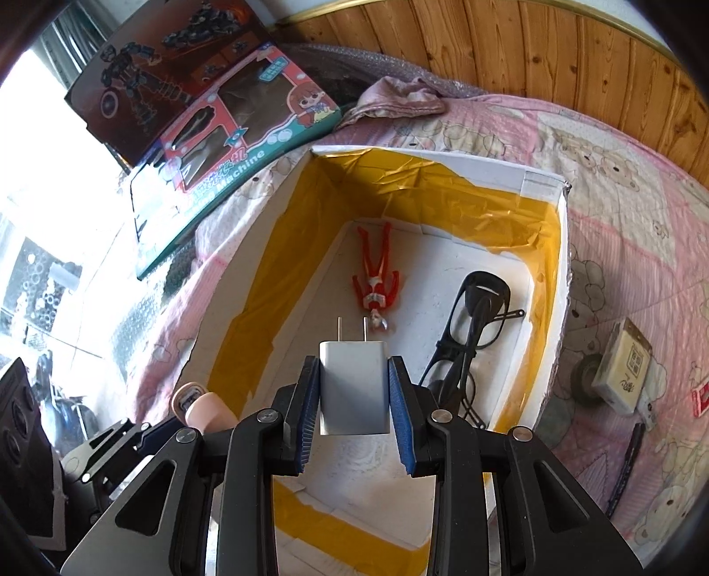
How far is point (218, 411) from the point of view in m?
0.127

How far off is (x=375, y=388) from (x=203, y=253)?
402 mm

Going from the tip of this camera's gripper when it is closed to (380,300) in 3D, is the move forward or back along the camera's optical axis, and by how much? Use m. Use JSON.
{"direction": "forward", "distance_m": 0.133}

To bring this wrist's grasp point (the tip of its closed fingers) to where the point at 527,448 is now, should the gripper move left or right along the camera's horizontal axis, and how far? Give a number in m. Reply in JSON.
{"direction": "right", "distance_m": 0.046}

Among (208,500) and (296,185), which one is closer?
(208,500)

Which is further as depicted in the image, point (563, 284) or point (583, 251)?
point (583, 251)

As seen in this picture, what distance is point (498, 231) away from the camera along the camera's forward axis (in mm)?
222

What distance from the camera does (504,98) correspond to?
332 millimetres

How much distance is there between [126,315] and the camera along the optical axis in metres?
0.430

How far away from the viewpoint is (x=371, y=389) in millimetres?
114

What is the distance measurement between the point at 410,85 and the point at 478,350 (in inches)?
18.12

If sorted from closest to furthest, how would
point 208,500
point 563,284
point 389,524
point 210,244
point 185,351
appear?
1. point 208,500
2. point 563,284
3. point 389,524
4. point 185,351
5. point 210,244

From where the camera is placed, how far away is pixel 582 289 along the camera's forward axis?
204 millimetres

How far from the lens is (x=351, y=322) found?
278 millimetres

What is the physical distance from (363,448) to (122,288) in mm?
604

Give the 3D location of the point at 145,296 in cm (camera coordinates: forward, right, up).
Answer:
(41.2, -39.0, -0.5)

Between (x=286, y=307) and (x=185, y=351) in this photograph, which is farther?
(x=185, y=351)

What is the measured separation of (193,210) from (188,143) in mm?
176

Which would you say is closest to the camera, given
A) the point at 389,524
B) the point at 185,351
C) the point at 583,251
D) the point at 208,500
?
the point at 208,500

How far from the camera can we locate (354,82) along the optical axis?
0.440 metres

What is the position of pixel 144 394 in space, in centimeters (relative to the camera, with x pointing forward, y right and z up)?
(33.8, -34.5, -16.9)

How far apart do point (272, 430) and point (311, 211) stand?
0.229m

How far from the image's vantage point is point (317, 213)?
10.76 inches

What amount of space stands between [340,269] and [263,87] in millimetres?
387

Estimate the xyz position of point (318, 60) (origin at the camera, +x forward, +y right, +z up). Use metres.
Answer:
(0.419, -0.069, 0.494)

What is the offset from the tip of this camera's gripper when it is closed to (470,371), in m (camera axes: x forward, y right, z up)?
(0.090, 0.105, -0.032)

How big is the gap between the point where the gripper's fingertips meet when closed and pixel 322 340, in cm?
15.6
